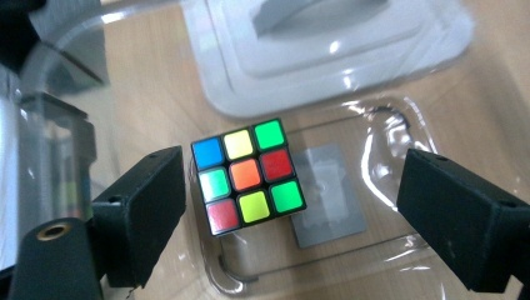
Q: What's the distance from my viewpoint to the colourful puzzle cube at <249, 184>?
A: 6.0 inches
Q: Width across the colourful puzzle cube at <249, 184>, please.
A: 2.1 inches
